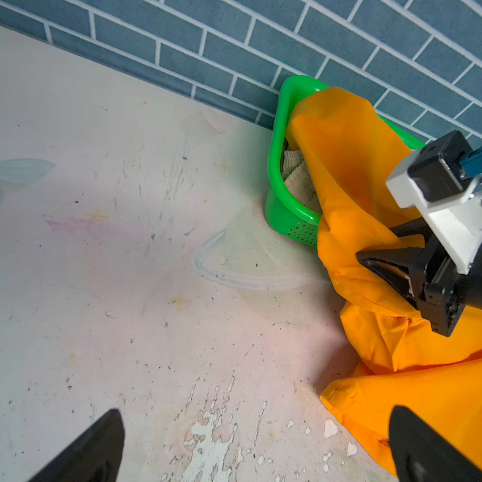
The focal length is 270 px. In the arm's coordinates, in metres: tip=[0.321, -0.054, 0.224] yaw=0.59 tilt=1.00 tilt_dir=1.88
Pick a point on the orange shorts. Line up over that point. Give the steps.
Orange shorts: at (443, 397)
Where the gripper would land: (165, 415)
Error right in the image ~ 0.267 m
Error up in the image ~ 0.014 m
Image right, in the arm's axes = (cos(yaw), sin(yaw)) = (cos(0.59), sin(0.59)) = (0.831, 0.556)
Image up, in the arm's axes = (-sin(yaw), cos(yaw)) = (-0.556, 0.831)
Move = error right * image right + error up * image up = 0.267 * (0.831, 0.556) + 0.014 * (-0.556, 0.831) = (0.214, 0.160) m
New position = tip + move = (0.321, -0.054) + (0.214, 0.160) = (0.535, 0.106) m
Distance to move = sqrt(0.214**2 + 0.160**2) = 0.267 m
Lined up before moving (within 0.02 m)? 0.267 >= 0.02, so no
